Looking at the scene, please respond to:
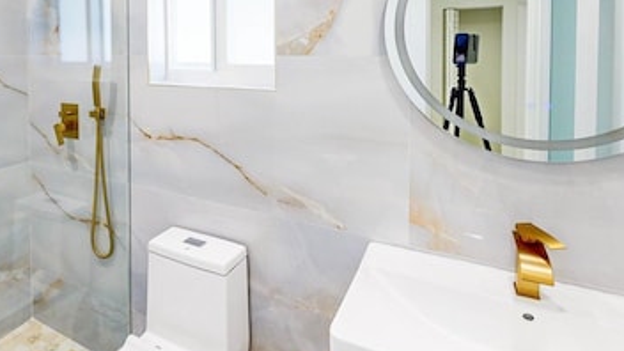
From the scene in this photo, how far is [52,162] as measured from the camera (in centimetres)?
172

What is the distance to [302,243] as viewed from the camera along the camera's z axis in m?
1.54

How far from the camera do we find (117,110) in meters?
1.76

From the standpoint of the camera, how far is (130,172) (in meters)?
1.79

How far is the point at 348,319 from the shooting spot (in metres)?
1.01

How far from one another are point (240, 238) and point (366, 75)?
667 millimetres

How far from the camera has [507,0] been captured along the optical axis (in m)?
1.28

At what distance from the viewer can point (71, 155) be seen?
1.74 m

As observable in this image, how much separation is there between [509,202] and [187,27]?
1297 mm

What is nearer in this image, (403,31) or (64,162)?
(403,31)

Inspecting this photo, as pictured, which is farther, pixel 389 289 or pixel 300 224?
pixel 300 224

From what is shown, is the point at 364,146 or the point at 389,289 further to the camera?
the point at 364,146

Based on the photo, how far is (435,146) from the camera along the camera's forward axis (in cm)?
135

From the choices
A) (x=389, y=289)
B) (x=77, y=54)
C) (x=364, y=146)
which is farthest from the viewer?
(x=77, y=54)

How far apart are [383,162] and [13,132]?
1.32 meters

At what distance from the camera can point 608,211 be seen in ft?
4.00

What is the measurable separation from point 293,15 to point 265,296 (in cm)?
91

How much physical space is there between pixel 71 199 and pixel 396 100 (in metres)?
1.26

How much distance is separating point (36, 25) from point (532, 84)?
1612 millimetres

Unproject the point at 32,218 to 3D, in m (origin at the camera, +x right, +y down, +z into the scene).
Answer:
(-1.09, 0.17, 1.72)

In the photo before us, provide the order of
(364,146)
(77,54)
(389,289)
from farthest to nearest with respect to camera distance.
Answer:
(77,54) > (364,146) > (389,289)

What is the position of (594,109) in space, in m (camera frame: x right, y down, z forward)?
(0.61, -0.14, 1.19)

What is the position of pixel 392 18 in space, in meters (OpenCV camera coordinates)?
(0.20, -0.41, 1.33)
